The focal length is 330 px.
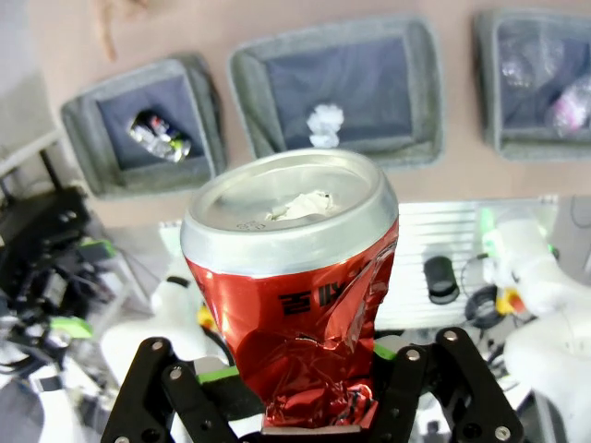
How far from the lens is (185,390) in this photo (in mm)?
94

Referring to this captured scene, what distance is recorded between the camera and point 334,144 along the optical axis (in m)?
0.526

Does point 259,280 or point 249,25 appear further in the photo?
point 249,25

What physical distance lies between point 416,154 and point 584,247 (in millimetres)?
1848

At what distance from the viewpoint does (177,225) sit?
0.875 m

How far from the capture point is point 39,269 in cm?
28.6

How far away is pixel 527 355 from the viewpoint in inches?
17.37

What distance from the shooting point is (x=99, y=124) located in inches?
22.64

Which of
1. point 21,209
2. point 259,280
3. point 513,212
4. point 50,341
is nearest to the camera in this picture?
point 259,280

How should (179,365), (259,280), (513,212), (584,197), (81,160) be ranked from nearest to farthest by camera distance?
(259,280) < (179,365) < (81,160) < (513,212) < (584,197)

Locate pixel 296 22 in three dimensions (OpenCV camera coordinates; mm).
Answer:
(3, -315, 446)

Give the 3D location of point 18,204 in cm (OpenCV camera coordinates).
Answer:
(-176.3, -17.0, 163.9)

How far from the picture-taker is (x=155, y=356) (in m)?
0.108

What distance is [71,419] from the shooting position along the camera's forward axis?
0.434 meters

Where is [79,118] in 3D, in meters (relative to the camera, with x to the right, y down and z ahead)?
(-0.421, -0.220, 0.546)

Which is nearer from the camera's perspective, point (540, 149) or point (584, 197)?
point (540, 149)

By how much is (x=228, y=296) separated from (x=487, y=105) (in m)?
0.503

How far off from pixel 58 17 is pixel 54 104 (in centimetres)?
19.7

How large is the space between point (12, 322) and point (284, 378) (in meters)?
0.325

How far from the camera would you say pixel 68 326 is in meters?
0.246

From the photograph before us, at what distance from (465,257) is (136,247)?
188.5cm

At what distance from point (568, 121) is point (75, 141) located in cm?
87.5
